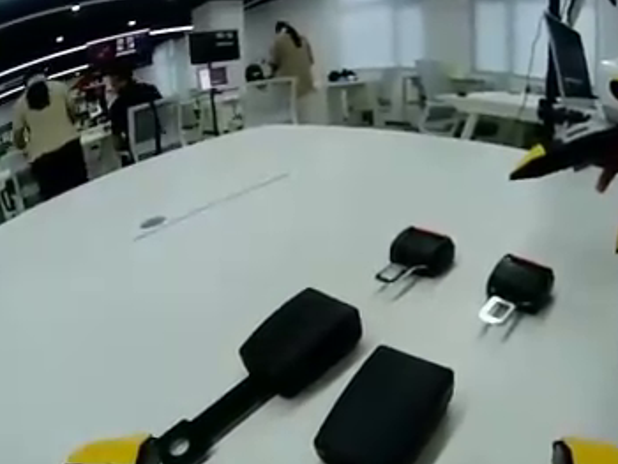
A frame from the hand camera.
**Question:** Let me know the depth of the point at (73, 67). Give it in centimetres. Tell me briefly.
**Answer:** Estimated at 466.8 cm.

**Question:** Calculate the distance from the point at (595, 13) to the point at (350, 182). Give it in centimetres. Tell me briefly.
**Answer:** Close to 379.5 cm.

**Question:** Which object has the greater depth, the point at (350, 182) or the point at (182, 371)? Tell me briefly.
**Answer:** It's the point at (350, 182).

